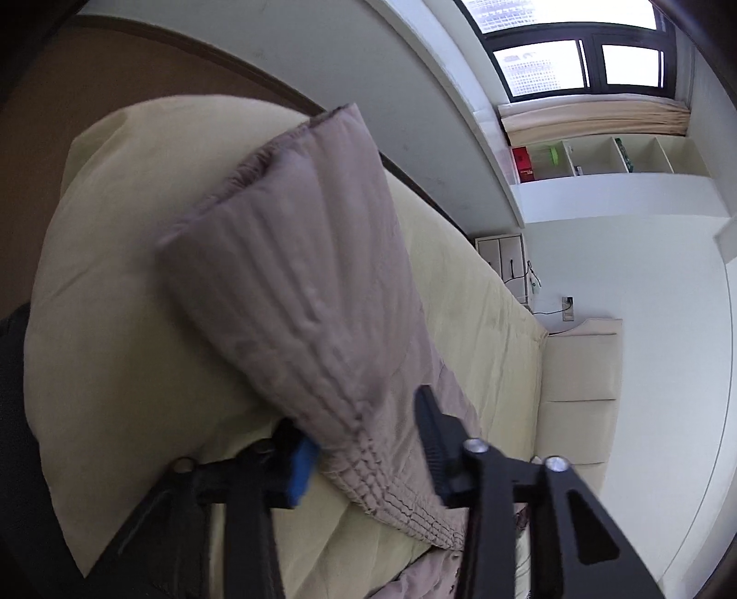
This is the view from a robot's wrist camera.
> Quick one: depth of the point at (560,418) in centimeters? Answer in JSON.
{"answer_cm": 143.3}
> Using depth, how far is the point at (434,161) from the point at (250,353) in centimeters? Answer in JSON.
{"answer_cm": 129.8}
> I'm trying to tell which is farther from the camera, the point at (159,349) or the point at (308,100). Answer in JSON.
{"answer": "point at (308,100)"}
> What is the distance between the point at (159,349) and the point at (477,463), measured point to point in centimeters? Answer in JSON.
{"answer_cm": 10.3}
> Estimate the distance from the camera to the point at (160,222). Use centimeters. Answer in JSON.
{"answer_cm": 7.2}
> For this image, is the point at (250,353) less than 4 centimetres away from the camera? Answer in JSON.
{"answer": false}
> Say which is nearer to the lens: the point at (434,161) or the point at (477,463). Answer in JSON.
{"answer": "point at (477,463)"}
> How far apart, point to point, are the point at (160,222) and the point at (560,418) in centimeters? Answer in JSON.
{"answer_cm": 201.0}
